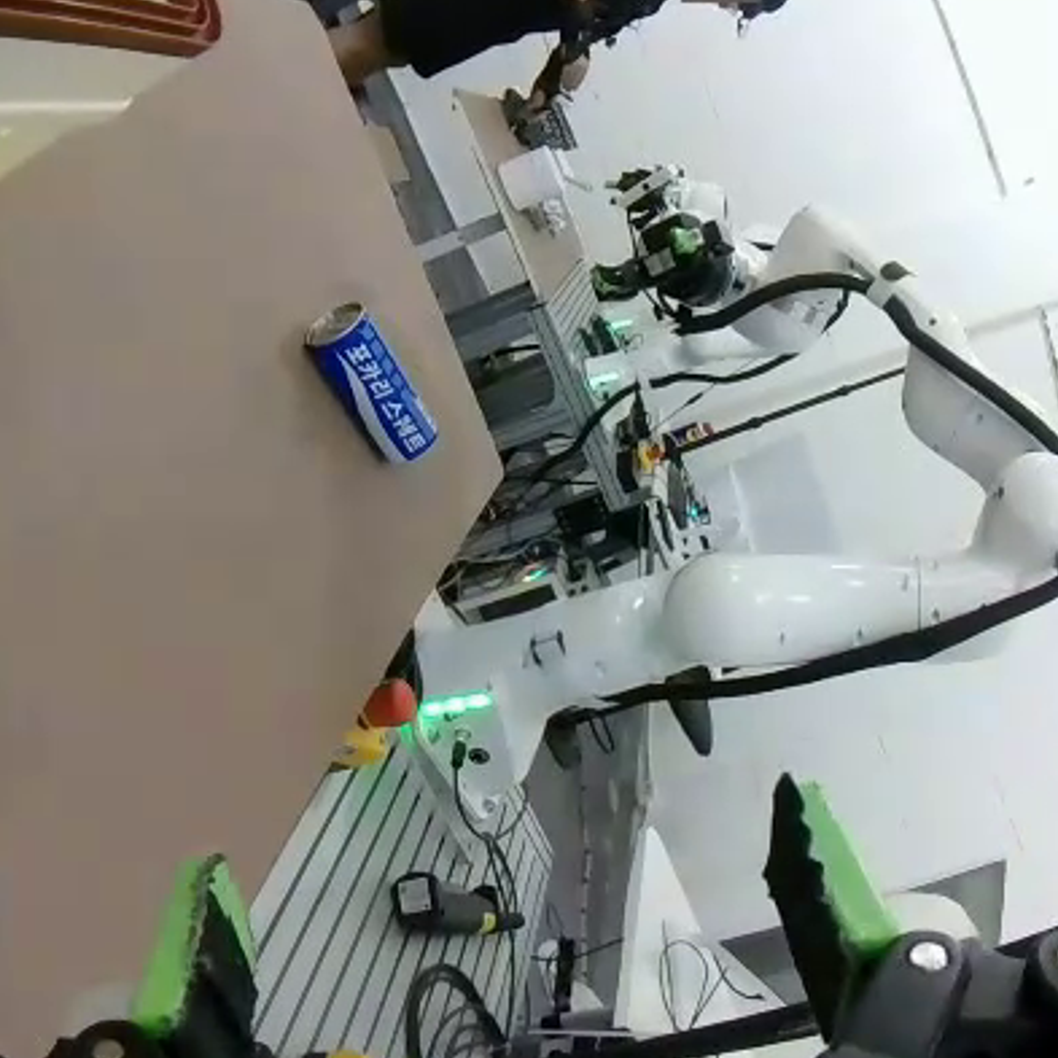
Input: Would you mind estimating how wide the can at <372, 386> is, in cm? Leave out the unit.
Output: 5.5
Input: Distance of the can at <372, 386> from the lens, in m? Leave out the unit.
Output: 0.747
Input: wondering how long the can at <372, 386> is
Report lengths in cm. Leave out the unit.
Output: 13.9
